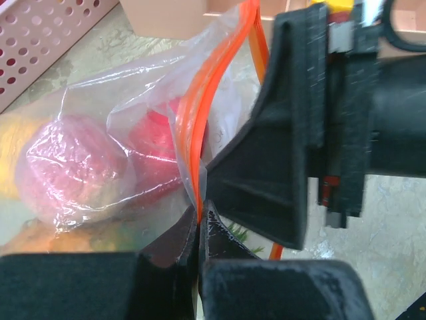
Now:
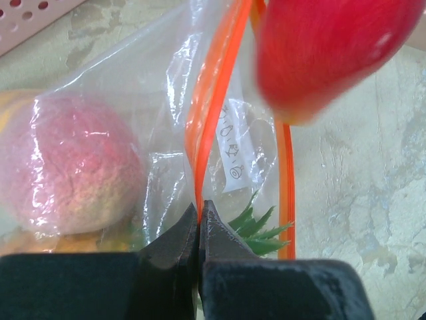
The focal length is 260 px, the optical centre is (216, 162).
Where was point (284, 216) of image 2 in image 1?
hidden
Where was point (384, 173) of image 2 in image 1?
hidden
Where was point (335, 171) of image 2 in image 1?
hidden
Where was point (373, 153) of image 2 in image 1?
hidden
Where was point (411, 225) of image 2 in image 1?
[367, 227]
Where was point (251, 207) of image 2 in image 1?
hidden
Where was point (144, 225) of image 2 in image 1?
hidden
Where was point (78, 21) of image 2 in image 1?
[34, 95]
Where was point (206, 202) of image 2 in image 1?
on the gripper
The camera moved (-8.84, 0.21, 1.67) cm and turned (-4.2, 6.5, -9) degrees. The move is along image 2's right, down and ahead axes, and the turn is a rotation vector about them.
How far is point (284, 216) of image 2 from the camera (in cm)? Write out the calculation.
Same point in image 1: hidden, so can't triangulate
Estimated depth ≈ 24.0 cm
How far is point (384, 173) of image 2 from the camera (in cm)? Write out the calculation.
Same point in image 1: hidden, so can't triangulate
Estimated depth ≈ 26.3 cm
